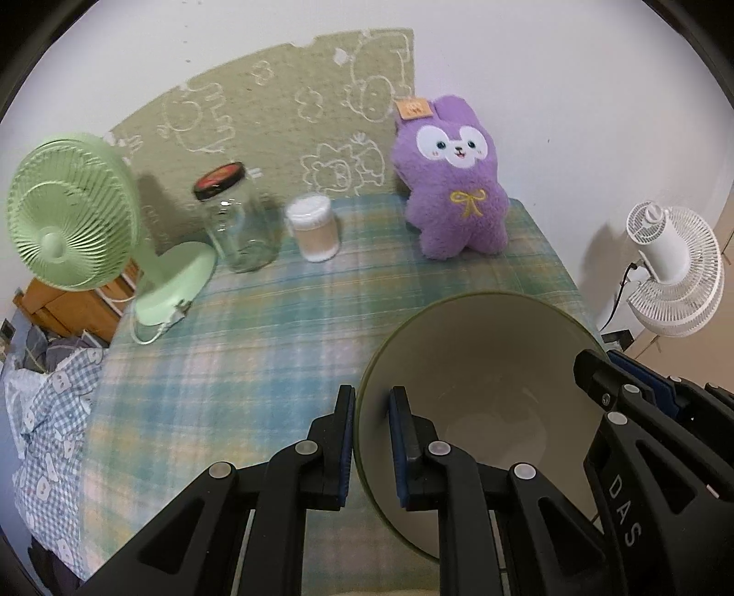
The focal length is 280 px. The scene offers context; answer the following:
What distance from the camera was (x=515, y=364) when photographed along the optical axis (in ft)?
0.453

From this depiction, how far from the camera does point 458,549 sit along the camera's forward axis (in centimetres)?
4.0

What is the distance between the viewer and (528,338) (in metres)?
0.131

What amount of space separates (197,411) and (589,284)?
917mm

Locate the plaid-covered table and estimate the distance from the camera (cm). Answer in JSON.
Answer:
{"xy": [257, 348], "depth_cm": 29.1}

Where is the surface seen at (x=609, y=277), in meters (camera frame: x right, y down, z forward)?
(0.701, -0.126, 0.598)

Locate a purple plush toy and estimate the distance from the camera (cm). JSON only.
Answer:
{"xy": [459, 184], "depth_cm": 28.2}

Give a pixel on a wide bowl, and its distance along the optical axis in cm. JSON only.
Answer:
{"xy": [481, 380], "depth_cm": 14.4}

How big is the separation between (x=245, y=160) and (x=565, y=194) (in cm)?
57.1

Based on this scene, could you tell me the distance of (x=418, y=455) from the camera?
74 millimetres

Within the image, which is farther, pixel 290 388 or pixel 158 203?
pixel 158 203

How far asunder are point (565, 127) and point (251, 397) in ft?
1.953

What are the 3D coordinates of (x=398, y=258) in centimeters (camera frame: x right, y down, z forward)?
(3.5, -7.6, 34.5)

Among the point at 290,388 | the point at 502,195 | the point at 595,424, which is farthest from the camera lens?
the point at 502,195

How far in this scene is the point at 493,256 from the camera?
1.091 ft

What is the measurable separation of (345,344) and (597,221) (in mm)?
611

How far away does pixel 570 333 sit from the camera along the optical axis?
115 millimetres

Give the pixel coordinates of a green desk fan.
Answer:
(73, 215)

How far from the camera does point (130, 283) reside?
497 mm

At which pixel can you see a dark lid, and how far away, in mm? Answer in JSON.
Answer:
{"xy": [219, 180], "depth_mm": 259}

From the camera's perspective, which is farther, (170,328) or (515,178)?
(515,178)

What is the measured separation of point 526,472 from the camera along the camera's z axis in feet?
0.197
